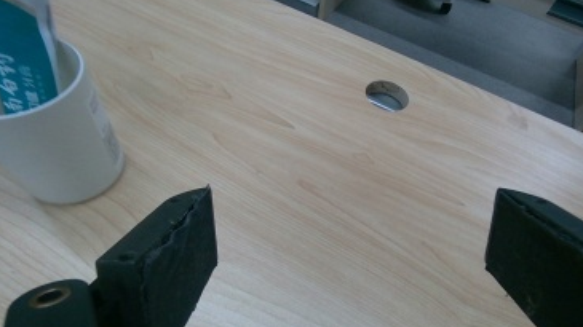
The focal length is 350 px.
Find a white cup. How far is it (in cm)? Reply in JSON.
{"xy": [50, 142], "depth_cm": 20.7}
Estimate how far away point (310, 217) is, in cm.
28.6
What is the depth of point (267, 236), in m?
0.271
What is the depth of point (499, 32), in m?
1.680
